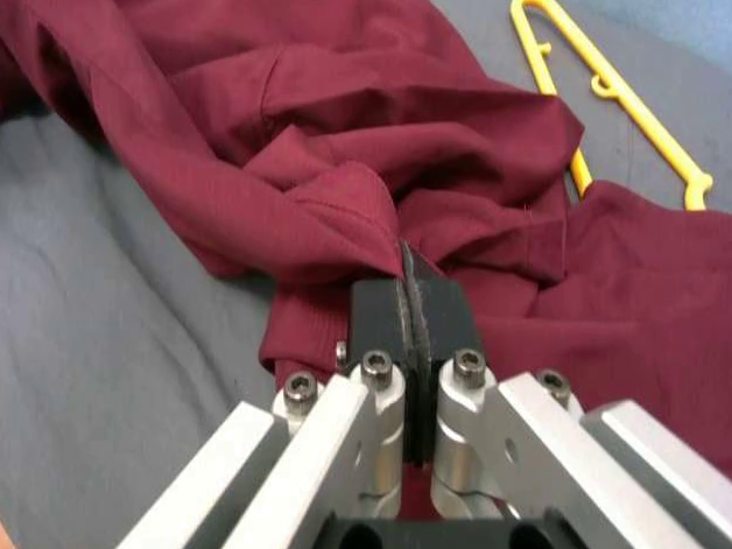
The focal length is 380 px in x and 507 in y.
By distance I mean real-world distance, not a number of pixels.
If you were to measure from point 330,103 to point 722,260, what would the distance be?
247 millimetres

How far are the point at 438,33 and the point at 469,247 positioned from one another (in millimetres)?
155

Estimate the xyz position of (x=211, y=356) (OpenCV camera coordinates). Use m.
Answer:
(-0.085, 0.034, 0.207)

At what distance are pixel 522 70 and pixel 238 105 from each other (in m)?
0.25

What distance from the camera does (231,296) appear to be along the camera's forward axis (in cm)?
22.3

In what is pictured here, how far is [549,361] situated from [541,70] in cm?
23.5

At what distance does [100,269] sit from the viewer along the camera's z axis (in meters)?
0.22

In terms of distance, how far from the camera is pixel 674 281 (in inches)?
8.52

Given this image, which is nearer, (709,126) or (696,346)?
(696,346)

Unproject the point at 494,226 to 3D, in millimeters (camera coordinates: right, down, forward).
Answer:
(71, -20, 209)

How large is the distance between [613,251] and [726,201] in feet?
0.53

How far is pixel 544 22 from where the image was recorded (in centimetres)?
37.4

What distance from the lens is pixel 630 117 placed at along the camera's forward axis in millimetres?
328

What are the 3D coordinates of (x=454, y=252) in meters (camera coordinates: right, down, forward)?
(0.047, -0.009, 0.202)

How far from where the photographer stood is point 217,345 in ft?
0.69

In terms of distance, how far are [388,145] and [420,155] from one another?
0.73 inches

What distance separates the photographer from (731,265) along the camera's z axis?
22.7 centimetres

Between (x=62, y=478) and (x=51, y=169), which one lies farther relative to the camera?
(x=51, y=169)

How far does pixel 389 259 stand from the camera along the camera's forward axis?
5.13 inches

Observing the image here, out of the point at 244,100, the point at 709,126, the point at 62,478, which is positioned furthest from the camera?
the point at 709,126

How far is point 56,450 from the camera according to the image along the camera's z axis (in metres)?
0.18

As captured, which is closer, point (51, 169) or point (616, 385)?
point (616, 385)

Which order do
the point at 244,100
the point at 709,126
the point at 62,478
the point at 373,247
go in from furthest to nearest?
the point at 709,126
the point at 244,100
the point at 62,478
the point at 373,247
